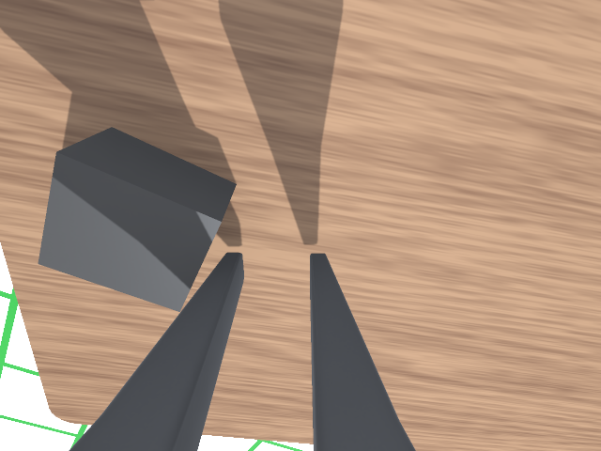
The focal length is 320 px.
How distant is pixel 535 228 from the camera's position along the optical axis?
5.10 inches

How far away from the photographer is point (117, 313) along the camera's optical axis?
0.147m

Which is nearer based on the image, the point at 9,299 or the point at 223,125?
the point at 223,125

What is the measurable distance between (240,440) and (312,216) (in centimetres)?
16.4

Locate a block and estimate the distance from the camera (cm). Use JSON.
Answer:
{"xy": [131, 217], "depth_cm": 9.1}

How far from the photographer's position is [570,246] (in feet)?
0.440

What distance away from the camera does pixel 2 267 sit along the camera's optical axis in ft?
0.440

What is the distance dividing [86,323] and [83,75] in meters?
0.110

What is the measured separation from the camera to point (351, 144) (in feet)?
0.365

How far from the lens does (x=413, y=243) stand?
0.132 m

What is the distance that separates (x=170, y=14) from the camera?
9.2 cm

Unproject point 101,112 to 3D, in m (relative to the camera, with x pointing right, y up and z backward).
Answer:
(-0.064, 0.037, -0.104)

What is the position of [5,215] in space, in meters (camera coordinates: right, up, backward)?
(-0.112, 0.004, -0.122)

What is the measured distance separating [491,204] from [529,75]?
1.77 inches

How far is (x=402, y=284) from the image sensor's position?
0.466 ft

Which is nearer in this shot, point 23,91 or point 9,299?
point 23,91

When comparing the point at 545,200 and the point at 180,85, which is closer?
the point at 180,85

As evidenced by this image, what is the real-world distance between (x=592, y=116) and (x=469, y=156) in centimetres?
4.1
